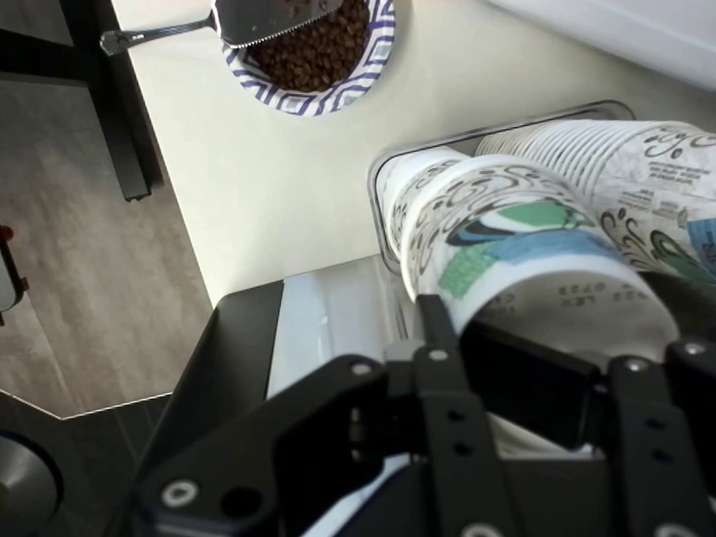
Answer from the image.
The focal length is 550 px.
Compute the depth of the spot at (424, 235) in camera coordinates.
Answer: Around 21.8cm.
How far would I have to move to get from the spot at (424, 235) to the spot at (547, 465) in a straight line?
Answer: approx 13.3cm
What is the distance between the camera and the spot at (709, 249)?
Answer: Around 25.0cm.
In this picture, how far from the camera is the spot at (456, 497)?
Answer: 7.6cm, roughly.
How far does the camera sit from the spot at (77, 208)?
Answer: About 137.3cm.
